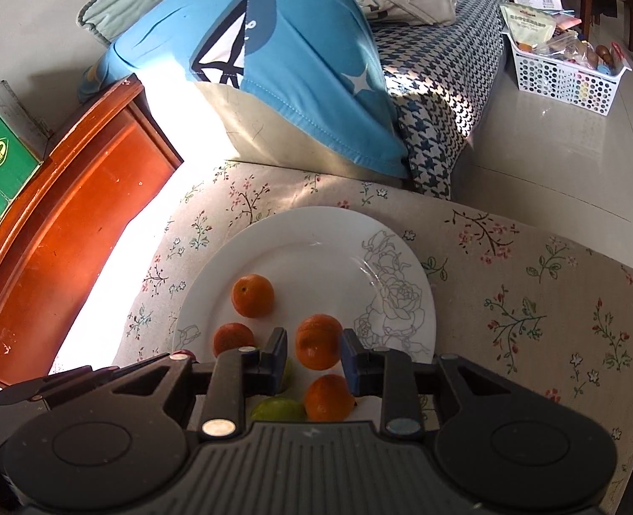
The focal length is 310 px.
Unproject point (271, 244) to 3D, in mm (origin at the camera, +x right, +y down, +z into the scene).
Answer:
(-38, -11, 260)

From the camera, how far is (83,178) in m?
0.309

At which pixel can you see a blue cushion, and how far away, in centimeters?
(264, 63), 20.2 centimeters

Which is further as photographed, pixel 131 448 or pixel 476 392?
pixel 476 392

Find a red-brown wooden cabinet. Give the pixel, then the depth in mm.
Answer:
[75, 214], 312 mm

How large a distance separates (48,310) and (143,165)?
0.807ft

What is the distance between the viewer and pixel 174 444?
4.7cm

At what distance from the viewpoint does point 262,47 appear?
19.1 cm

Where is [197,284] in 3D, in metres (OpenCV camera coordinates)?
(-0.105, 0.023, 0.261)

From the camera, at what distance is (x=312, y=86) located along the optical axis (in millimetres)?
205

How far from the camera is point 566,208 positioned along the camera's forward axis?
530 mm

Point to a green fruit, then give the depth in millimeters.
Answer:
(278, 409), 167 millimeters

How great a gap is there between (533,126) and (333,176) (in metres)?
0.802

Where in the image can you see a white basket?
[567,79]

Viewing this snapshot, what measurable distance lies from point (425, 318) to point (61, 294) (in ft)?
1.424

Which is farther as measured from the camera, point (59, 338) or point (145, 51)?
point (59, 338)

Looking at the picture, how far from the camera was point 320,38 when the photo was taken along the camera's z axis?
0.571ft

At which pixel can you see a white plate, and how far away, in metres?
(315,240), 0.247 metres

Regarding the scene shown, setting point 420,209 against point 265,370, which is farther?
point 420,209

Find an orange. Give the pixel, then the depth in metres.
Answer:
(317, 345), 0.142 metres

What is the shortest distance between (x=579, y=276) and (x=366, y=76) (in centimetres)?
21.5

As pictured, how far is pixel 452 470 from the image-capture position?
0.041 metres

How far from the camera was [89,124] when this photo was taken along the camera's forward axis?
0.917ft
